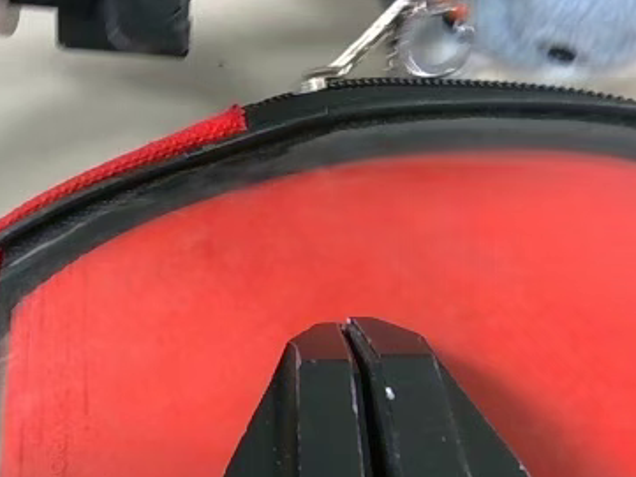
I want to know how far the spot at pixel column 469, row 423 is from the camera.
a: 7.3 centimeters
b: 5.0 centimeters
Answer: a
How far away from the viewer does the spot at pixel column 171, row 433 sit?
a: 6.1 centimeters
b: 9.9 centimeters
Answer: b
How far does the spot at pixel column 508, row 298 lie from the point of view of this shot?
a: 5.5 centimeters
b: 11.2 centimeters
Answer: b
